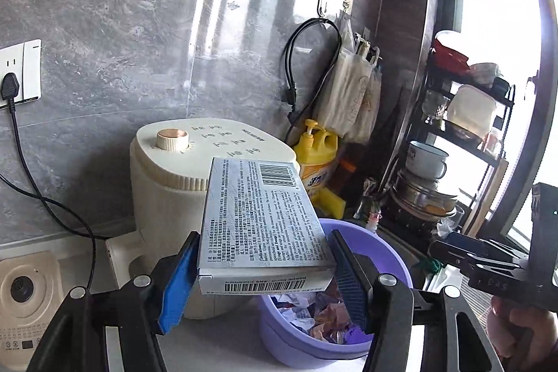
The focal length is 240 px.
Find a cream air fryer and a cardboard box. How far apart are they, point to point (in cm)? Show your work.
Cream air fryer: at (170, 154), depth: about 23.3 cm
Cardboard box: at (262, 243), depth: about 10.6 cm
Difference in the image plane: about 10.9 cm
Depth difference = 23.3 - 10.6 = 12.7 cm
Total distance = sqrt(difference in the image plane^2 + depth difference^2) = sqrt(10.9^2 + 12.7^2) = 16.7 cm
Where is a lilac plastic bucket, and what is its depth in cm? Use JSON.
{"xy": [277, 329], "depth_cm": 18.5}
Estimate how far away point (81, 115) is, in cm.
27.6
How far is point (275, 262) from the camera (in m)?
0.097
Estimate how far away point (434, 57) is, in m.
0.458
